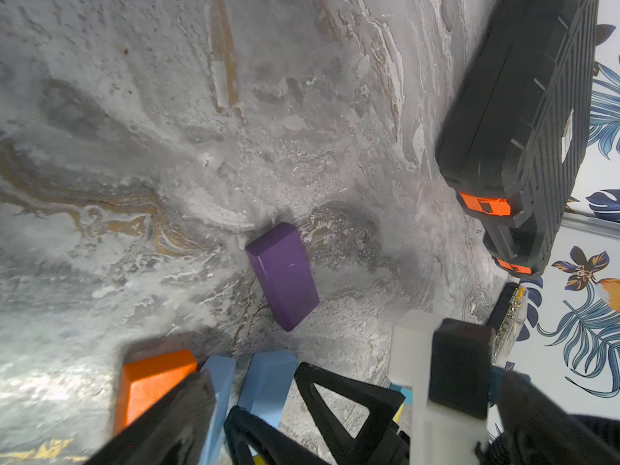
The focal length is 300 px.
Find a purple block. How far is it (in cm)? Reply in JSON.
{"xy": [276, 251], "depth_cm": 17.1}
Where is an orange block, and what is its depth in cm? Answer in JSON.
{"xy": [149, 377], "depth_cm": 13.7}
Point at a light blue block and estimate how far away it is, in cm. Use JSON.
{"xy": [269, 373], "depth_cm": 18.9}
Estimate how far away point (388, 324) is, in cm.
31.9
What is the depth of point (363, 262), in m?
0.260
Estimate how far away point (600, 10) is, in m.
0.381
